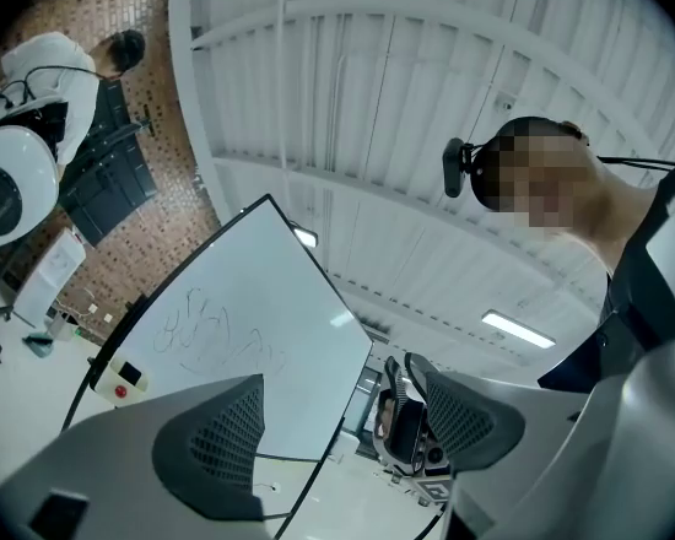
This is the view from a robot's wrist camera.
Q: distance between the spot at (502, 232) and the spot at (238, 237) in cm? No need to be exact. Tell me briefly.
=> About 210 centimeters.
Hey, which is nearer the camera, the spot at (346, 281) or the spot at (502, 232)? Tell me briefly.
=> The spot at (502, 232), I think.
Does the spot at (382, 330) or the spot at (238, 237) sit farther from the camera? Tell me briefly.
=> My answer is the spot at (382, 330).
For this image, determine the depth of the spot at (264, 347). In cm, please. No need to be exact. Tell me briefly.
=> 67 centimeters from the camera.
Given the spot at (268, 123) and the spot at (368, 345), return the one farther from the camera. Tell me briefly.
=> The farther one is the spot at (268, 123).
how far away is the spot at (382, 330) from the spot at (264, 347)
In cm, please. No need to be exact. Tell me briefly.
=> They're about 364 centimeters apart.
